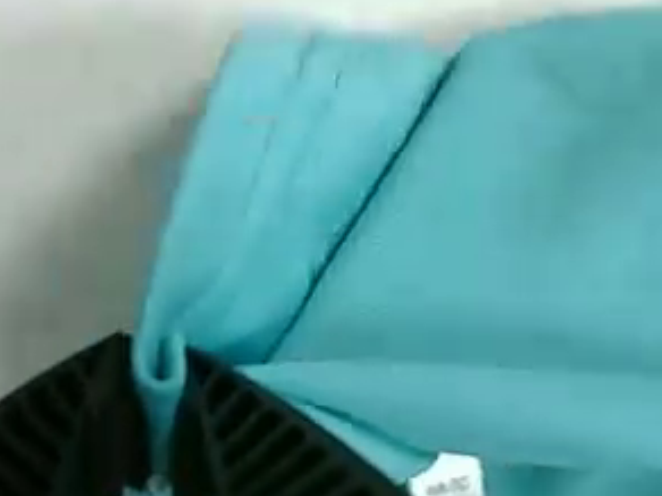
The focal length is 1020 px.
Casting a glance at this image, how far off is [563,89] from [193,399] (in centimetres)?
12.2

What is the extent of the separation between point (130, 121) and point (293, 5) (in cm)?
4.6

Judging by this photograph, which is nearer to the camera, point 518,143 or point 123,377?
point 123,377

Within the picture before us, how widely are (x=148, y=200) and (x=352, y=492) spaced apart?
0.421 ft

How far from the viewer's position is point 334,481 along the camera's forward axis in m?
0.11

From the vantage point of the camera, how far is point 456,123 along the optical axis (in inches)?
8.05

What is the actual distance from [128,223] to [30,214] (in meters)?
0.02

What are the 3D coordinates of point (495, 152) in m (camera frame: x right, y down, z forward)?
(0.032, -0.019, 0.205)

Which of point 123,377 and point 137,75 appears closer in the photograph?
point 123,377

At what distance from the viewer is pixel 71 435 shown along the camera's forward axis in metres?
0.11

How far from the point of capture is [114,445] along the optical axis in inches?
4.76

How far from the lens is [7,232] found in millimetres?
214

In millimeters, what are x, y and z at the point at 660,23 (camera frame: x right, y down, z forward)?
(67, -46, 220)

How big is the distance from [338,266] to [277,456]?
0.268 feet

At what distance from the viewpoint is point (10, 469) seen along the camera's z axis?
10.3 centimetres

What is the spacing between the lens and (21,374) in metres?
0.21

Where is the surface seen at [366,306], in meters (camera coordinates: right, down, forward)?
(0.006, 0.011, 0.189)

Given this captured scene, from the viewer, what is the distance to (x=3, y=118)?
0.22 meters

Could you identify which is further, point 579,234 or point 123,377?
point 579,234

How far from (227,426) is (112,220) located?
0.11 m

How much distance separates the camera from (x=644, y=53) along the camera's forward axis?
0.713 feet
